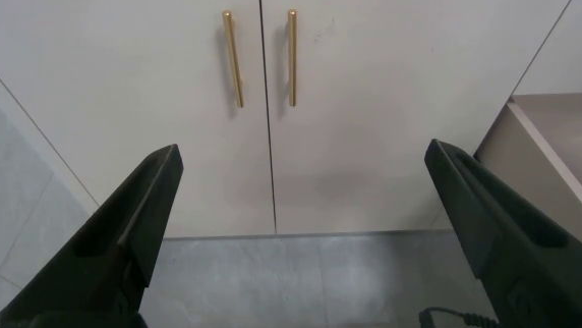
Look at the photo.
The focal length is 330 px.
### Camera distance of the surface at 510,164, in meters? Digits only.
0.604

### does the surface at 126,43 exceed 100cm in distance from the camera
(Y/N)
N.

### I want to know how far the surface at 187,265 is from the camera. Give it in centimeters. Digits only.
94.4

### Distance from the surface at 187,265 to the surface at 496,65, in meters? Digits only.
0.872

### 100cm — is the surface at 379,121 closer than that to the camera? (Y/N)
Y.

